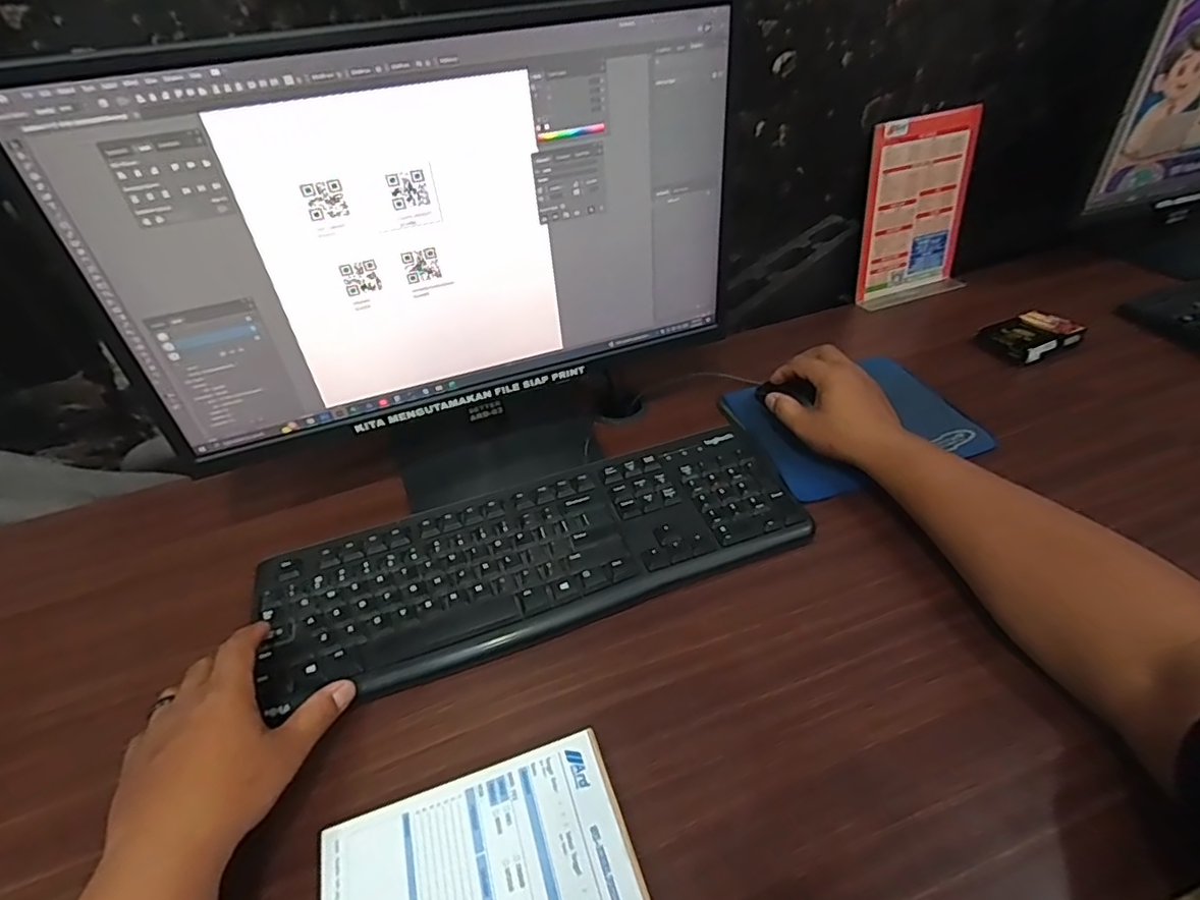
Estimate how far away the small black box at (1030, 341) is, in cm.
68.9
